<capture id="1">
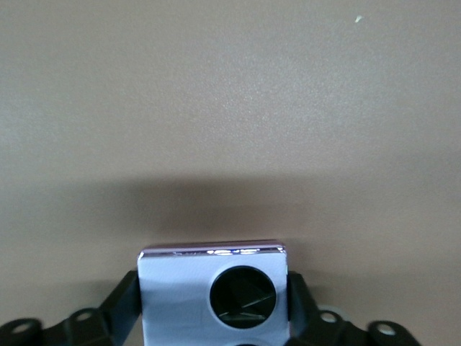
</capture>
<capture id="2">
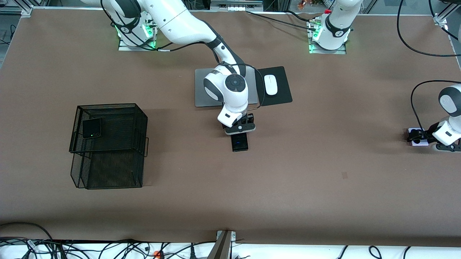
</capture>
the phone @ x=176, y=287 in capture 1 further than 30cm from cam No.
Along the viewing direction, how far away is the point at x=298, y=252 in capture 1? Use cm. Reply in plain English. The point at x=298, y=252 in capture 1 lies at roughly 14.4cm from the camera.
